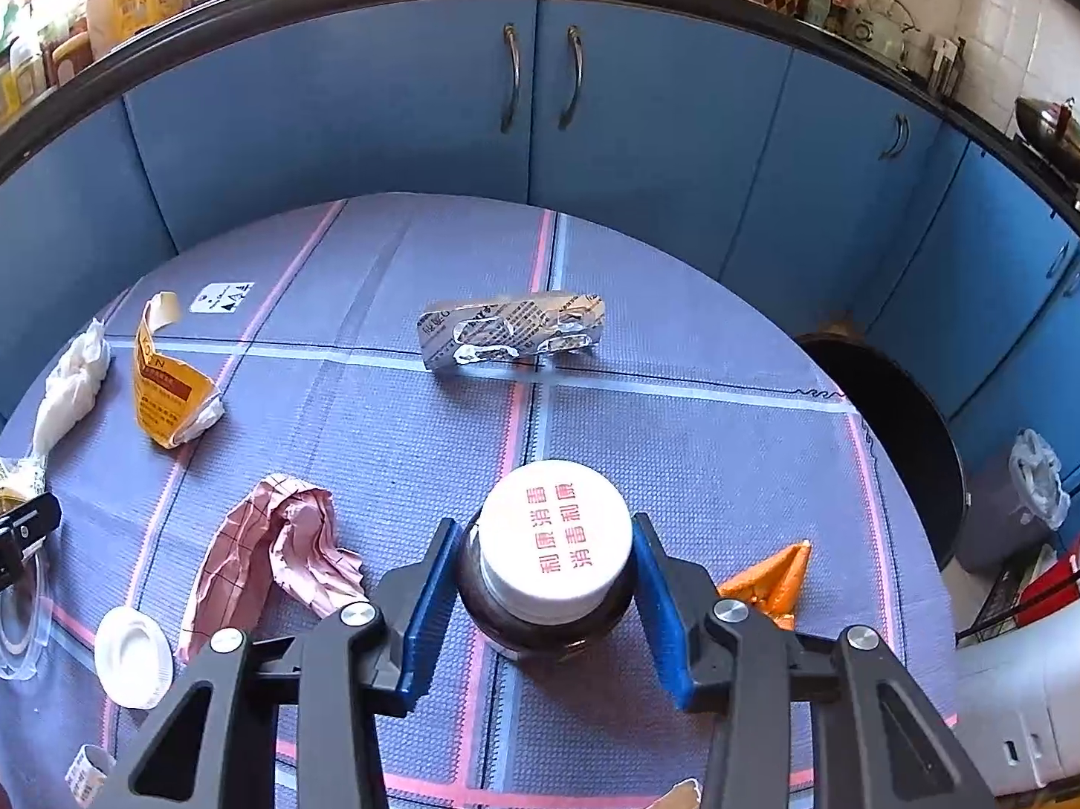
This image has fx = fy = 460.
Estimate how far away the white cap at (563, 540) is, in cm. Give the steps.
True size ≈ 2.9 cm
Edges: (480, 548), (631, 535)
Size in the image = √((631 − 480)² + (548 − 535)²) = 152 px
Distance from the camera = focal length × true size / size in the image = 460 × 2.9 / 152 = 8.8 cm
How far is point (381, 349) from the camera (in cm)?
20.0
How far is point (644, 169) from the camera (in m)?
0.492
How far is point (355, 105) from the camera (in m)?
0.304
